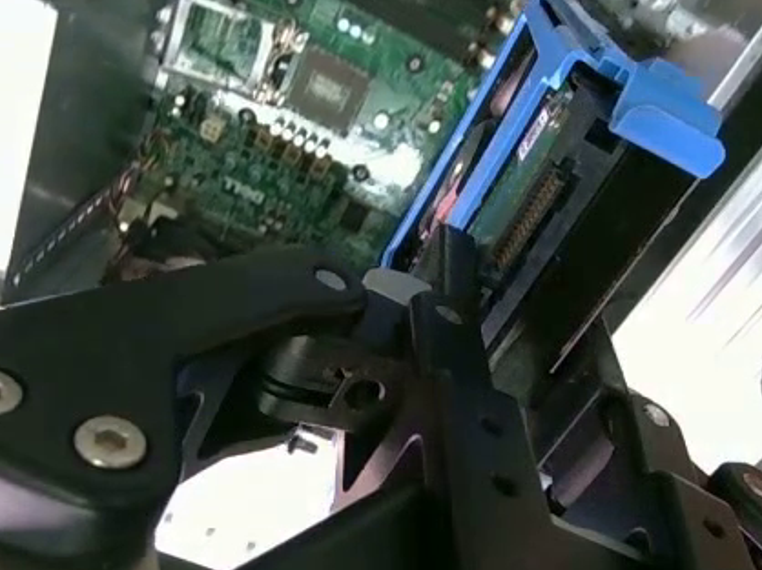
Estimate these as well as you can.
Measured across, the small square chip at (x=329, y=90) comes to 40 mm.
